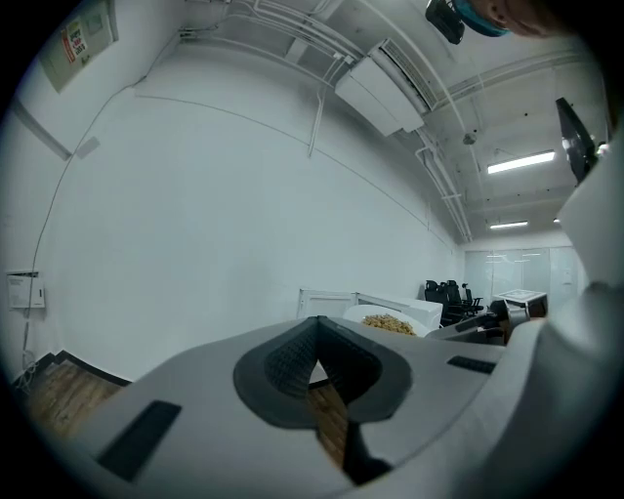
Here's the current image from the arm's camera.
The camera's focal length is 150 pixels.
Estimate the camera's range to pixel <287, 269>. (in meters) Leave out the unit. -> 0.992
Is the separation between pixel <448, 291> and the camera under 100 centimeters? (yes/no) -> no
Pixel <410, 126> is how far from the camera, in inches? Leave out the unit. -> 47.4
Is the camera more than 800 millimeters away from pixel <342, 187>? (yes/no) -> yes
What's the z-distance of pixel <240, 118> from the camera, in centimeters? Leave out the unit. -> 81.3
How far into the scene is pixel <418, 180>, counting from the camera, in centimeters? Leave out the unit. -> 228.7
